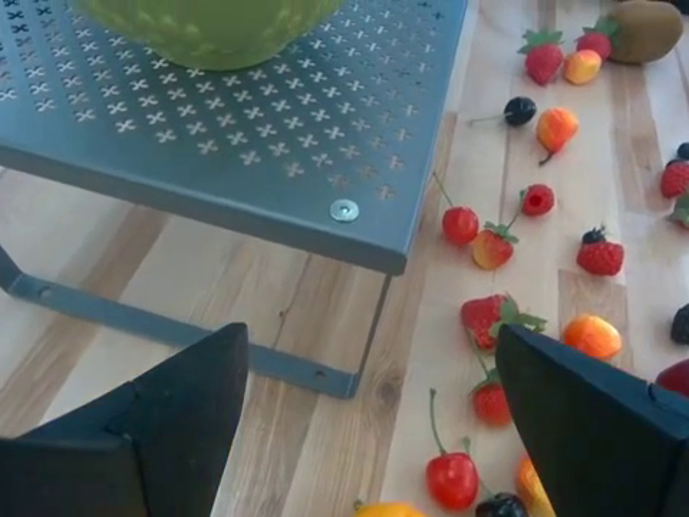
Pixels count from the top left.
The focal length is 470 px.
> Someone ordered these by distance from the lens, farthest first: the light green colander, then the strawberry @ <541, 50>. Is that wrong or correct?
wrong
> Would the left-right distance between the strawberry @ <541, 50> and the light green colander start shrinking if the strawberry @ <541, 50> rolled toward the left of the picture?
yes
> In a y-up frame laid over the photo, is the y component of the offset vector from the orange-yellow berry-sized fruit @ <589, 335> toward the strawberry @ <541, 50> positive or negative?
positive
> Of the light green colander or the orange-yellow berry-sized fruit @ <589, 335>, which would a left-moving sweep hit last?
the light green colander
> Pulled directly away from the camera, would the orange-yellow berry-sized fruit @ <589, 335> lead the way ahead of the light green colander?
yes
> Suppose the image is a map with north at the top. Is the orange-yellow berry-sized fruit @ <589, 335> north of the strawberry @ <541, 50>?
no
